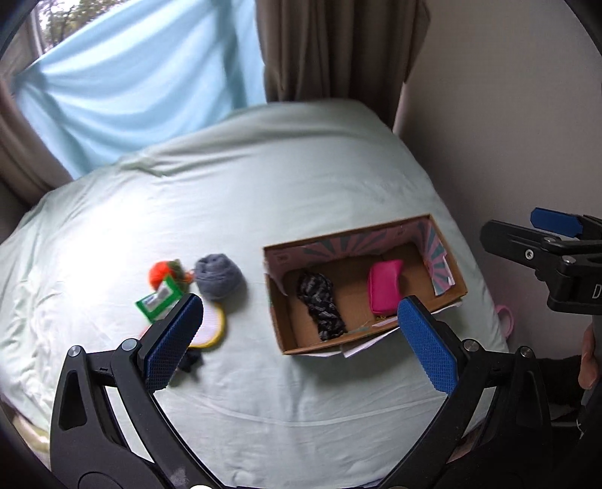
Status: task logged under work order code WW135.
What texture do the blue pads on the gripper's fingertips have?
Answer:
They have a fine, grid-like texture of small raised dots.
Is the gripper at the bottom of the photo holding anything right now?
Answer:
No, its jaws are open with nothing held between them.
What depth would a depth sensor at the camera report for the bed at pixel (301, 181)?
Answer:
about 585mm
Is pixel (172, 208) nearer the camera than pixel (339, 302), or is it the reverse?
Answer:
pixel (339, 302)
Let me know the depth of the cardboard box at pixel (277, 301).
Answer:
about 354mm
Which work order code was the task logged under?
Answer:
WW135
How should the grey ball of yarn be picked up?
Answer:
Close the jaws gently around its middle so the strands don't snag or come loose.
how far the cardboard box at pixel (277, 301) from the bed at pixel (301, 181)
Answer:
about 339mm
